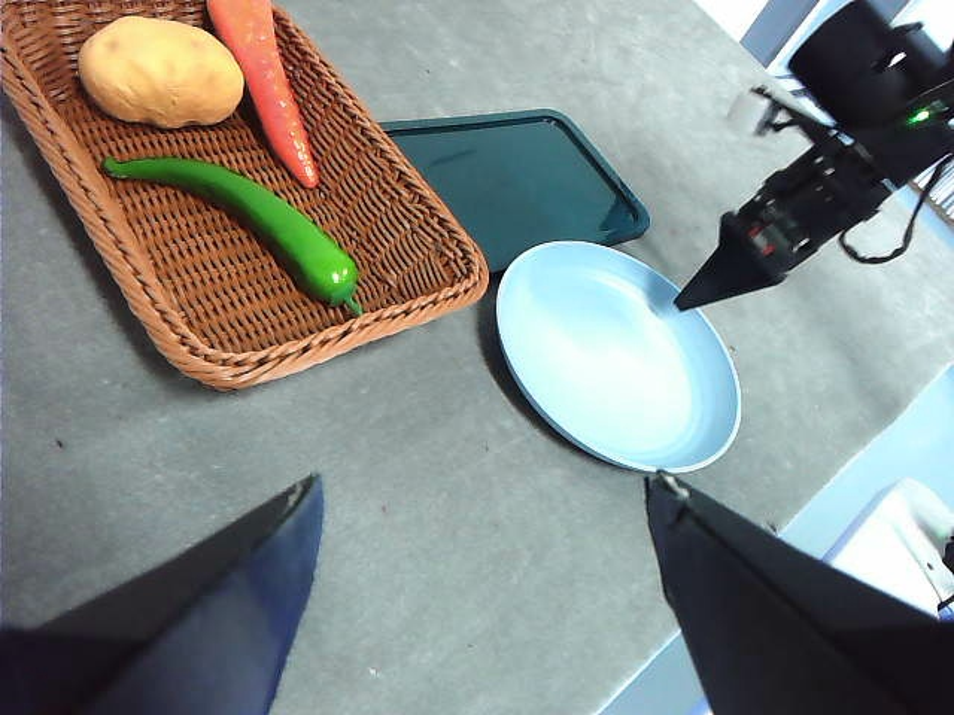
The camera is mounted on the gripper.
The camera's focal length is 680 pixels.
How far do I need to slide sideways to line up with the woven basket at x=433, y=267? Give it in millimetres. Roughly 36 mm to the left for the woven basket at x=433, y=267.
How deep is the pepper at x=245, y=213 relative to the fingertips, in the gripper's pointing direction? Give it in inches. 11.3 in in the pointing direction.
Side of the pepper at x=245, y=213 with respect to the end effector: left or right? Easy: left.
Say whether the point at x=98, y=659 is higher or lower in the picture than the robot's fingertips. In the picture, the point at x=98, y=659 appears lower than the robot's fingertips.
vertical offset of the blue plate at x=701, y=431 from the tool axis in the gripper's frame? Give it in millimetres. The up/down offset of the blue plate at x=701, y=431 from the tool axis, in the gripper's own frame, is 149 mm down.
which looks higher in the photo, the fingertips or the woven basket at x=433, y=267 The woven basket at x=433, y=267 is higher in the photo.
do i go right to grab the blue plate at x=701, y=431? yes
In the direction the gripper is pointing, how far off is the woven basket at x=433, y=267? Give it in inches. Approx. 12.4 in.
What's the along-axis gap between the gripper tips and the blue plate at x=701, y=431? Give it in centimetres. 32.5 cm along the approach axis.
